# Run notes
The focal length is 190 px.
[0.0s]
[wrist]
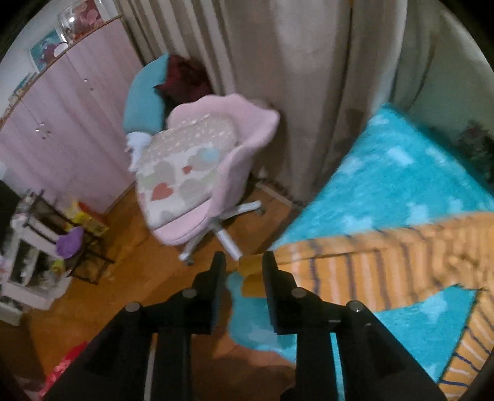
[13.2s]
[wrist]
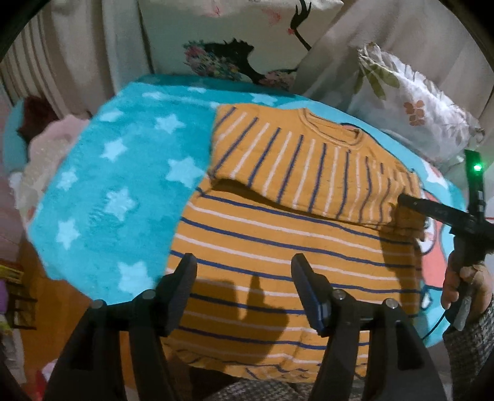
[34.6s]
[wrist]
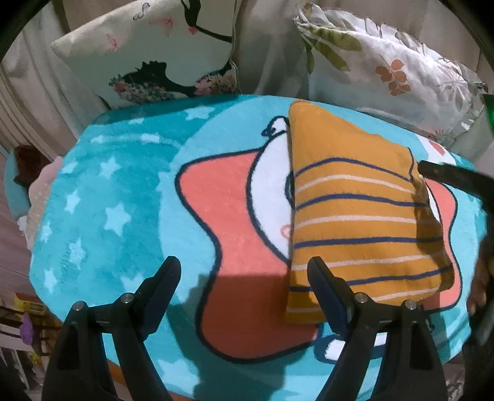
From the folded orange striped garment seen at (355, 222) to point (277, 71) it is 35 cm.
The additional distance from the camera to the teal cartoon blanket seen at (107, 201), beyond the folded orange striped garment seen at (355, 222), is 11 cm.
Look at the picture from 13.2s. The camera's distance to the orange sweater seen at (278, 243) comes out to 22 cm.
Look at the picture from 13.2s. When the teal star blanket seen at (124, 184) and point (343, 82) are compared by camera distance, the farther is point (343, 82).
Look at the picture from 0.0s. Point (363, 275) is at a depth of 16 cm.
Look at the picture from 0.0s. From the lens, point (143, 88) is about 73 cm away.
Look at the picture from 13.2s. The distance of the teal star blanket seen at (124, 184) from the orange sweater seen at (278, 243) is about 24 cm.
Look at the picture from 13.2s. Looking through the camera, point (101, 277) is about 18 cm away.
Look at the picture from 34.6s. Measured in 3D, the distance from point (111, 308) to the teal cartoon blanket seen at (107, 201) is 26 cm.
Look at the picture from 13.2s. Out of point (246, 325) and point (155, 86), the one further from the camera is point (155, 86).
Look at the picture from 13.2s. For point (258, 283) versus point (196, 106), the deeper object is point (196, 106).
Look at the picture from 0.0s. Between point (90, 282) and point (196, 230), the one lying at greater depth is point (90, 282).
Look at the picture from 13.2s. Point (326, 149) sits 28 cm from the camera.
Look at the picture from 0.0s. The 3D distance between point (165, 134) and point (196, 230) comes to 44 cm.
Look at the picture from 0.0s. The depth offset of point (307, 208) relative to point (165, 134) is -50 cm.
